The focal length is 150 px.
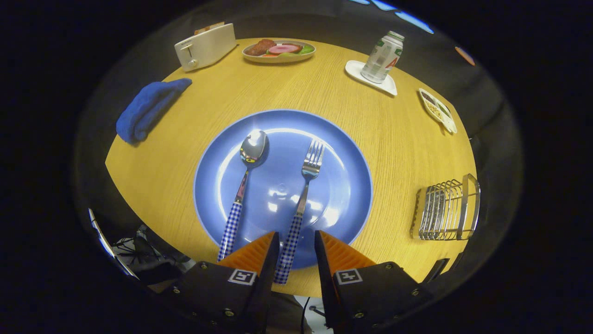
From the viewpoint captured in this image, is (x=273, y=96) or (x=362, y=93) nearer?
(x=273, y=96)

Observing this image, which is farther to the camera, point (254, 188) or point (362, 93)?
point (362, 93)

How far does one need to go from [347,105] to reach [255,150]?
0.608ft

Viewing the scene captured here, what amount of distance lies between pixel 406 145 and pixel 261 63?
381mm

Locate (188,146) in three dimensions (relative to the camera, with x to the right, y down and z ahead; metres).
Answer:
(-0.175, -0.041, 0.181)

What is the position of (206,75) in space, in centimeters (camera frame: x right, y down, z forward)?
(-24.0, -27.1, 24.2)

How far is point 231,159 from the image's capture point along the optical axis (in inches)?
6.59

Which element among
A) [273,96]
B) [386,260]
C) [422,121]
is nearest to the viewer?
[386,260]

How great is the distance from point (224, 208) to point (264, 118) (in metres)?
0.14

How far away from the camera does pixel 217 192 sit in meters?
0.15

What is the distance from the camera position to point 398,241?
0.517 ft

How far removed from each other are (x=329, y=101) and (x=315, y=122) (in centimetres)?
8.9

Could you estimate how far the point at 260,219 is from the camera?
15.1 cm

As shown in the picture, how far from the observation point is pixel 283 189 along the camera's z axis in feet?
0.55

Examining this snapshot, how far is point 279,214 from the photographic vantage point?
0.15m

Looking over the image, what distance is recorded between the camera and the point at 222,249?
109 mm

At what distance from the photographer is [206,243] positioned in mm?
136

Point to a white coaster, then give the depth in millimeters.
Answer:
(388,86), 269 millimeters
